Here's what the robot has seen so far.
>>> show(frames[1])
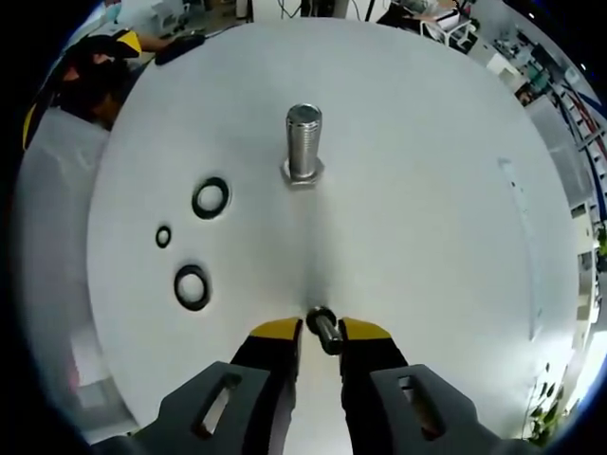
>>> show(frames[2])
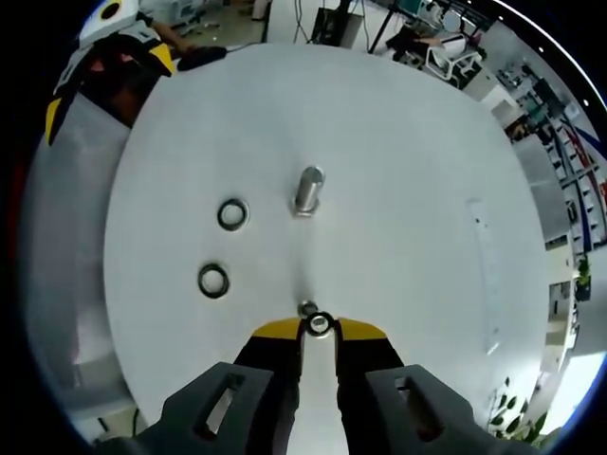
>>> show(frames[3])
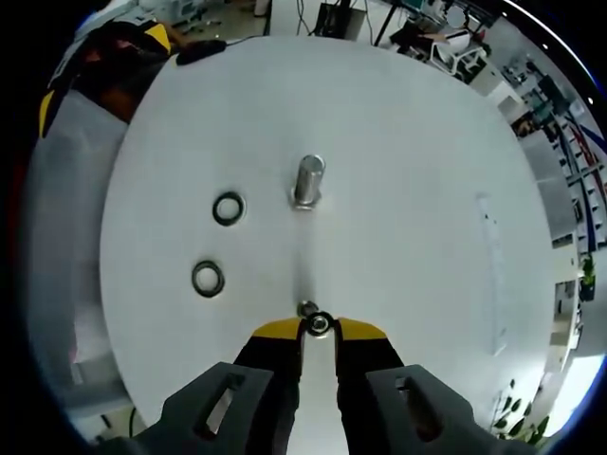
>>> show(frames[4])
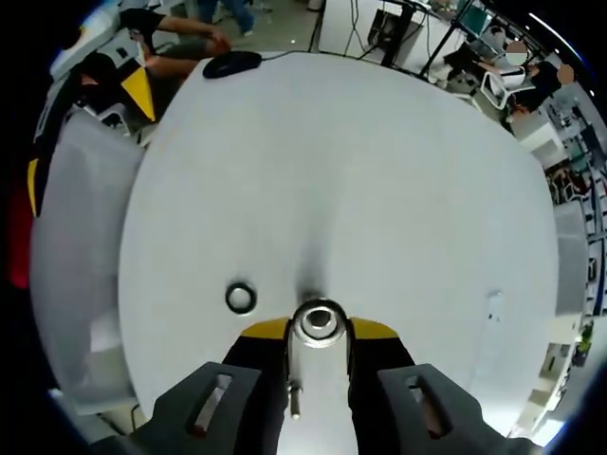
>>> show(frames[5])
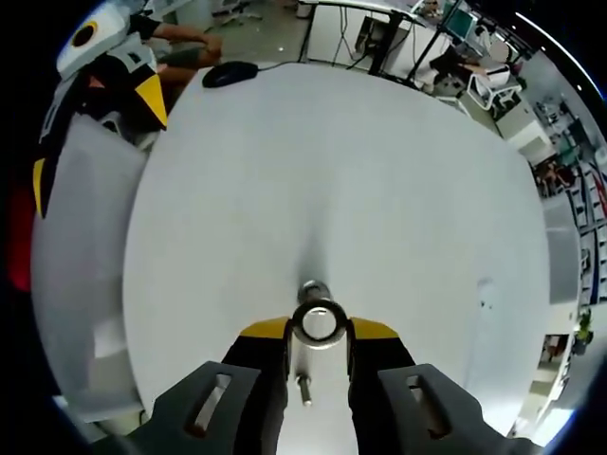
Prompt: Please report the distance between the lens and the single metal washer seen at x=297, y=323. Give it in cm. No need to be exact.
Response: 12 cm

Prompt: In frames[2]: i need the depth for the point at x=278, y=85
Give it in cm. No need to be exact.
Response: 27 cm

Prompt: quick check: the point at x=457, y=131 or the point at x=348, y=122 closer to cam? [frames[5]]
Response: The point at x=348, y=122

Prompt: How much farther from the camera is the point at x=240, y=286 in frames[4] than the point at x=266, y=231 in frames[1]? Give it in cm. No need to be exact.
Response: 5 cm

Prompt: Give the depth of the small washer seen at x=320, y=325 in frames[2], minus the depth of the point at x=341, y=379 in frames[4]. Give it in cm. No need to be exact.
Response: -7 cm

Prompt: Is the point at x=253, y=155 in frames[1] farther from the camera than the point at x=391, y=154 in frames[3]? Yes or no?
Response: No

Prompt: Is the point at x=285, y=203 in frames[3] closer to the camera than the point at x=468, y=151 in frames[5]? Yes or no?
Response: Yes

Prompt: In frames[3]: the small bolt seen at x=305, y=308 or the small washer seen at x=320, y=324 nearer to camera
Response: The small washer

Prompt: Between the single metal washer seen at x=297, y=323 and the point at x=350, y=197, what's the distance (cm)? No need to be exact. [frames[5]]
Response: 18 cm

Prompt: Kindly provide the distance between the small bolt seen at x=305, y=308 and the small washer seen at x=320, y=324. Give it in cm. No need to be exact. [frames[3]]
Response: 7 cm

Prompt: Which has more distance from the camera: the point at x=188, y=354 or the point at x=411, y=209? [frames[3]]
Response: The point at x=411, y=209

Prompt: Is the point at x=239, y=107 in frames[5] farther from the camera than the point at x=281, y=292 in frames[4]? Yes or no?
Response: Yes

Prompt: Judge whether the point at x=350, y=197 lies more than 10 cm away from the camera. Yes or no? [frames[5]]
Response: Yes

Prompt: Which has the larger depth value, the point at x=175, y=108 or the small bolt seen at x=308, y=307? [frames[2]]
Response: The point at x=175, y=108

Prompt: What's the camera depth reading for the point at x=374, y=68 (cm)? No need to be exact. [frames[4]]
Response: 29 cm

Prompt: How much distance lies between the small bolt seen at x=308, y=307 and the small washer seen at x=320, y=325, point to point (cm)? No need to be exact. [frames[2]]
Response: 8 cm

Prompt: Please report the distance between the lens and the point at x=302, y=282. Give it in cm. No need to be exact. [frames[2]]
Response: 20 cm

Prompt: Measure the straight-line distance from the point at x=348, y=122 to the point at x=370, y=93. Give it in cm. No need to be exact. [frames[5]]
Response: 12 cm

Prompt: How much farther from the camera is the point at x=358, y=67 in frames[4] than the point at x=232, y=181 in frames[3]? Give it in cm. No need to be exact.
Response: 9 cm

